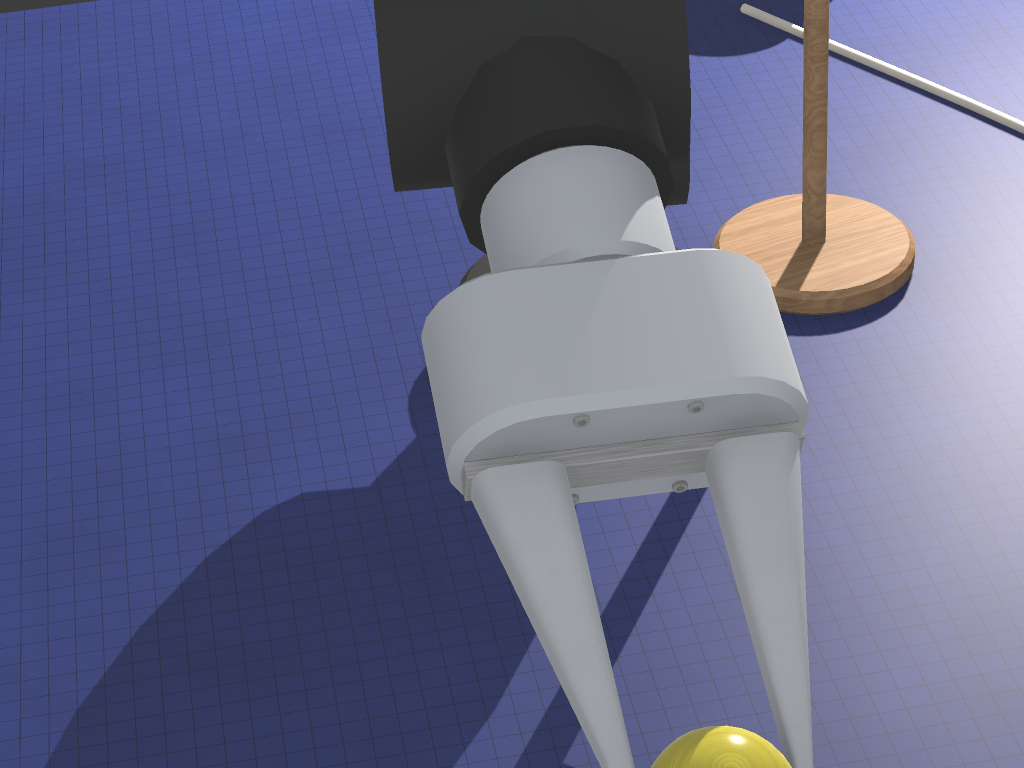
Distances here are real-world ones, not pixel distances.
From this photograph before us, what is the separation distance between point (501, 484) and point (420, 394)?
0.440 meters

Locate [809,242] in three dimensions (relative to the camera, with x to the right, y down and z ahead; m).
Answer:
(0.151, -0.072, 1.148)

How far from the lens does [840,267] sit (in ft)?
3.709

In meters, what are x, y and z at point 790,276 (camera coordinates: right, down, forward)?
(0.139, -0.054, 1.127)

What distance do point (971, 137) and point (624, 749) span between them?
72.9cm

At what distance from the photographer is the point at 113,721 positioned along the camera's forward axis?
0.912m

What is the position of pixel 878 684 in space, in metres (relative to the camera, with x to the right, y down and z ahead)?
(0.146, 0.120, 0.900)

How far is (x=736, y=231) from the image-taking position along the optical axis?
116.6 cm

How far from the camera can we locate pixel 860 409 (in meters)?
1.054

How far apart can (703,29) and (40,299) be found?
0.456 metres

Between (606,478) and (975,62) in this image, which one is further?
(975,62)

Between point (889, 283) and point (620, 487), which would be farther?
point (889, 283)

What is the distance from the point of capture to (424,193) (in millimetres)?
1248

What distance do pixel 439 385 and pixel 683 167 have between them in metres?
0.367

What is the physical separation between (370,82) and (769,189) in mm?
274

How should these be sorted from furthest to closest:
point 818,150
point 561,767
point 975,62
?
point 975,62
point 818,150
point 561,767

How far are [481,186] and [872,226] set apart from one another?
1.596ft

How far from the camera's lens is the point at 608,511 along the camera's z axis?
1.003 meters

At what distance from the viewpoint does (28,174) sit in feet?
4.252

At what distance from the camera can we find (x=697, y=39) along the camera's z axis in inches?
54.39

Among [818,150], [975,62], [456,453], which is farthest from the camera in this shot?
[975,62]

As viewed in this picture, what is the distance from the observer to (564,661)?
0.622 m
